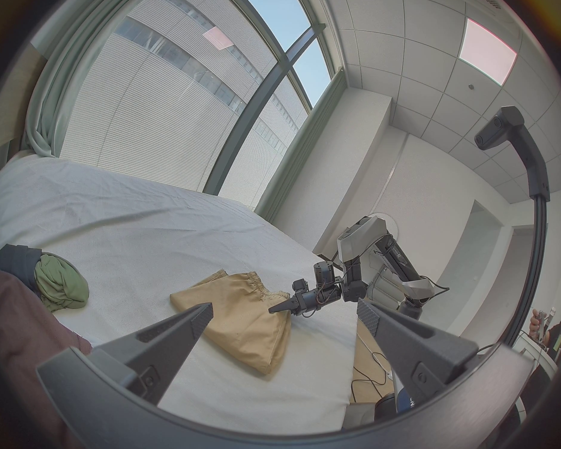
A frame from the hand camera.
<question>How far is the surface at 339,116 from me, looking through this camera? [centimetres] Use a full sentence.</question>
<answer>Judging by eye, the surface at 339,116 is 205 centimetres from the camera.</answer>
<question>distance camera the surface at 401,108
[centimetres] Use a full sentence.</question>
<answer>From where the picture was taken, the surface at 401,108 is about 183 centimetres away.</answer>
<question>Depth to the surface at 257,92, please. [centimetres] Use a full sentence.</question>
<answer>The photo places the surface at 257,92 at a depth of 129 centimetres.</answer>
